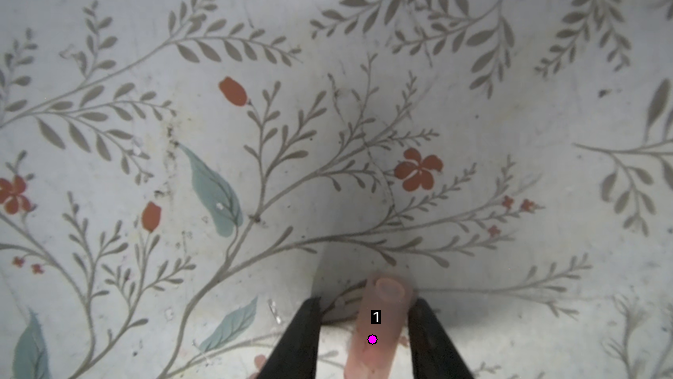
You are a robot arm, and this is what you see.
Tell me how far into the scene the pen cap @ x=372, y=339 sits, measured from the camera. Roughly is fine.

9 cm

